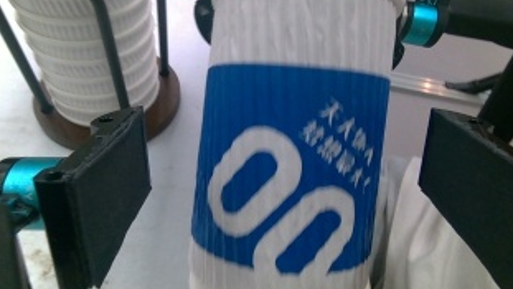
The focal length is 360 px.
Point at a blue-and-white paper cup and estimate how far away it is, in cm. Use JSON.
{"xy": [304, 37], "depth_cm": 8.1}
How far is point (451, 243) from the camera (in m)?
0.294
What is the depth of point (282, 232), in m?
0.084
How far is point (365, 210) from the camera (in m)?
0.090
